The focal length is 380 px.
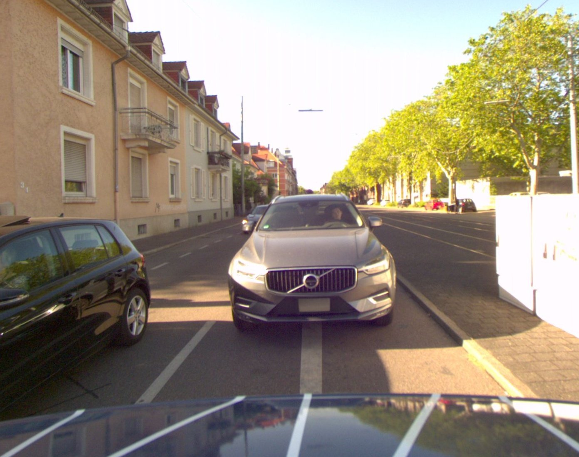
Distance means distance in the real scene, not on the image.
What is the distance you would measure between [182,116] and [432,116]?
3202 centimetres

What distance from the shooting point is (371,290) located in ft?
12.9

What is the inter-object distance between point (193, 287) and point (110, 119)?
9143 millimetres

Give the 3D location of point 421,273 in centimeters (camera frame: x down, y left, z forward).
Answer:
(91, -277, 783)

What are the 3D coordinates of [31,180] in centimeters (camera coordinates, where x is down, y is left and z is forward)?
(-128, 668, 1019)

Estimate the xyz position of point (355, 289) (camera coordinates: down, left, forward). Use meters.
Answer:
(0.61, -0.69, 3.89)

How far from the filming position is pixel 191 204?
23204mm

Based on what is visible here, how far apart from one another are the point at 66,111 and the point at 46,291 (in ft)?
33.2

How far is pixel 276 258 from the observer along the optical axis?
433cm

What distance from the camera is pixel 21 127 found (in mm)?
9819

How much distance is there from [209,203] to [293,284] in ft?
79.1

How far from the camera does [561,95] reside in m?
29.8

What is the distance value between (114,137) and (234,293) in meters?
12.1

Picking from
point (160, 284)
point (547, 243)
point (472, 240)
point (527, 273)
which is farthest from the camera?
point (472, 240)

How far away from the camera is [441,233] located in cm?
1556

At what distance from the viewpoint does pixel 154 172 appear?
17822 millimetres

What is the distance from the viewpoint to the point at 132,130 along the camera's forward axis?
16013 mm

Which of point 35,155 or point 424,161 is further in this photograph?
point 424,161

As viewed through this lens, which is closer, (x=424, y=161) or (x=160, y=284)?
(x=160, y=284)

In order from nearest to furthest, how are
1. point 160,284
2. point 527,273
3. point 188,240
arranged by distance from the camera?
point 527,273, point 160,284, point 188,240

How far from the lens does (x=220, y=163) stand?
27.0 metres

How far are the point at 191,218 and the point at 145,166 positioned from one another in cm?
648

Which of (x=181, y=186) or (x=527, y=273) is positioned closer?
(x=527, y=273)
